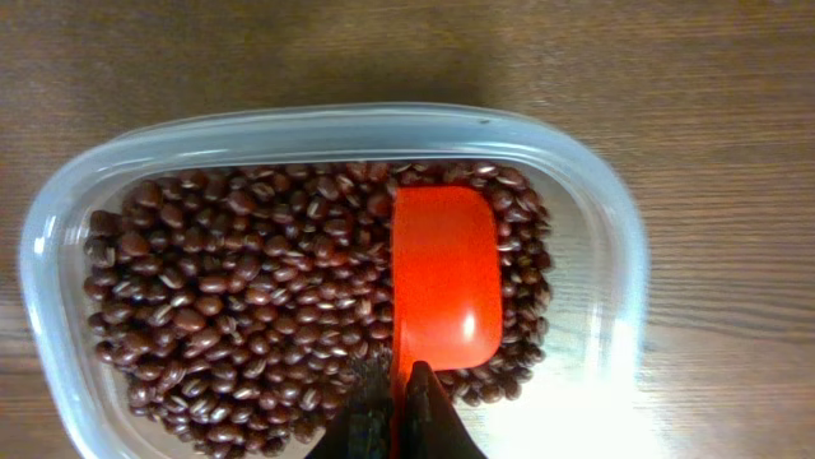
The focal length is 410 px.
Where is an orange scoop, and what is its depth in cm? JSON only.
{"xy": [446, 253], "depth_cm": 11.0}
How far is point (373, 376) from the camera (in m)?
0.082
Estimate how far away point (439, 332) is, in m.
0.107
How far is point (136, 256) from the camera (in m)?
0.112
